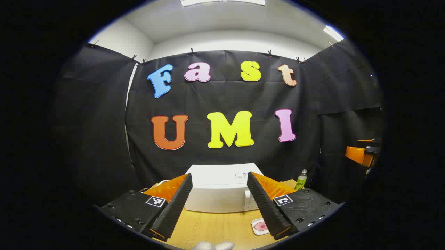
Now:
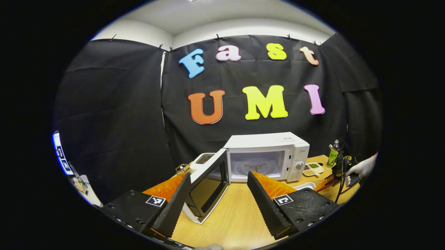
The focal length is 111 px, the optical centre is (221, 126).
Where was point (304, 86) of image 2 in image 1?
[275, 112]
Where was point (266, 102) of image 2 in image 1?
[230, 130]
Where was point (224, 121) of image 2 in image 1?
[186, 148]
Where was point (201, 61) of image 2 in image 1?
[169, 79]
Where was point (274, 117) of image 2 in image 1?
[238, 146]
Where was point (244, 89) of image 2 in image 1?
[208, 115]
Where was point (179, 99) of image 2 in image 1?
[143, 120]
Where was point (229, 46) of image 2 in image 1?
[200, 63]
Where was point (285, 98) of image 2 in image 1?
[252, 125]
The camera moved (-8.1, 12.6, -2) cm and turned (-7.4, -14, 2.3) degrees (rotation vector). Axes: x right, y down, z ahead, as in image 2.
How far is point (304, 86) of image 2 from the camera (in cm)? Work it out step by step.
In image 1: (275, 112)
Lens distortion: too large to triangulate
Depth ≈ 67.0 cm
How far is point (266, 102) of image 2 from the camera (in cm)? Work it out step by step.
In image 1: (230, 130)
Lens distortion: too large to triangulate
Depth ≈ 77.4 cm
